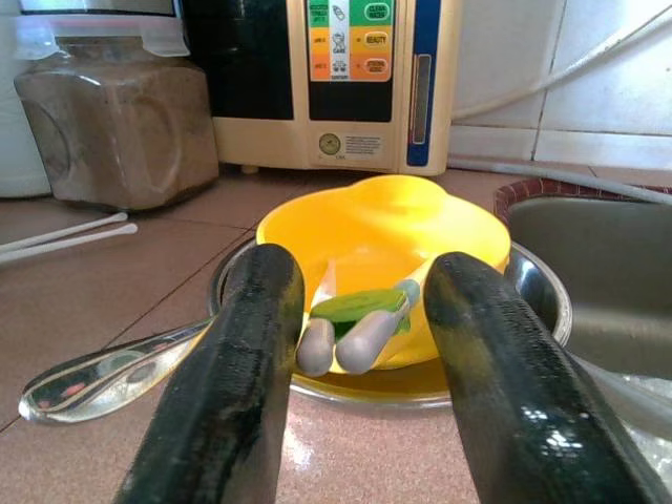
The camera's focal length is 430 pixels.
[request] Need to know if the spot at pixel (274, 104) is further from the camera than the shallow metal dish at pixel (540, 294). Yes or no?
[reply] yes
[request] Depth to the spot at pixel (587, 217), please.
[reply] around 41.5 centimetres
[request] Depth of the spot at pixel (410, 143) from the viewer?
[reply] around 35.9 centimetres
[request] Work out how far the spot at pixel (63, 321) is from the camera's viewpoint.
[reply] around 22.4 centimetres
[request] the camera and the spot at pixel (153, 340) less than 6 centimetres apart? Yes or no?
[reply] no
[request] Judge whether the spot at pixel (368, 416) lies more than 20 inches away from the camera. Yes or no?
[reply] no
